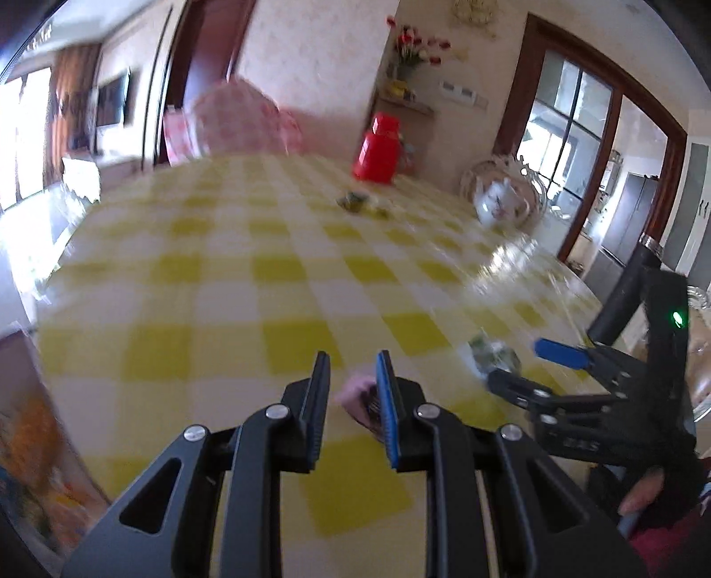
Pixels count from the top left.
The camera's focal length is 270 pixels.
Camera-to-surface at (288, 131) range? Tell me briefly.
Close to 133.1 centimeters.
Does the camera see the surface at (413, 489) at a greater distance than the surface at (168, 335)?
no
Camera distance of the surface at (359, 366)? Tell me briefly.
Somewhere near 20.5 centimeters.
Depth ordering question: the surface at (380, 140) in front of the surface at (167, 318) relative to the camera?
no
